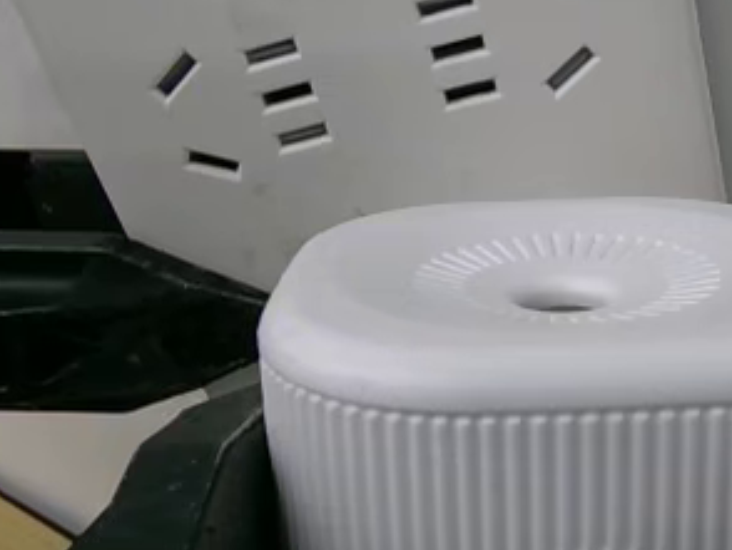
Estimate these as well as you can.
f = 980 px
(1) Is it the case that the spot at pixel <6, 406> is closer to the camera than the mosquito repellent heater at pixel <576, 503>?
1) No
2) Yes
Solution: 1
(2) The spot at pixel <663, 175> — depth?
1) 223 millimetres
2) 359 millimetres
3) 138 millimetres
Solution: 3
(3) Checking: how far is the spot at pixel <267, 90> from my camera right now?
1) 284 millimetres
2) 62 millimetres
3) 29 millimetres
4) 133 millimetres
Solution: 4
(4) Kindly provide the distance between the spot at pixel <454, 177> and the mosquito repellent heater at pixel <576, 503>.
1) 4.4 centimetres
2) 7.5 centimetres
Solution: 2
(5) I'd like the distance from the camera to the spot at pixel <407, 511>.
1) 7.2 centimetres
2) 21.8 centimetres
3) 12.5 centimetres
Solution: 1
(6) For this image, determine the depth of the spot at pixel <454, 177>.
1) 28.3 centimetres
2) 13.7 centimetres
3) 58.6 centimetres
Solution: 2
